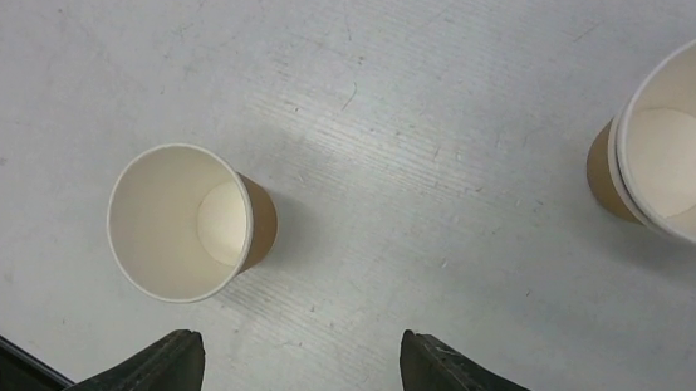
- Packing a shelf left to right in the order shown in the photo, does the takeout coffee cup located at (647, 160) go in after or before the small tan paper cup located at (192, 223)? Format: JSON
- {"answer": "after"}
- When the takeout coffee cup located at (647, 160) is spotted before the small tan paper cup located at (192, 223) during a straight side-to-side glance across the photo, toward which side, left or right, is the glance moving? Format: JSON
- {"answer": "left"}
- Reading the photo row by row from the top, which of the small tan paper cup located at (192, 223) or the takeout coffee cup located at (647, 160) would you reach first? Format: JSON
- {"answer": "the takeout coffee cup"}
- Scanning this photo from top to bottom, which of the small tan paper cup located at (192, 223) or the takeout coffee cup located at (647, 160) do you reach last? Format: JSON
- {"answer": "the small tan paper cup"}
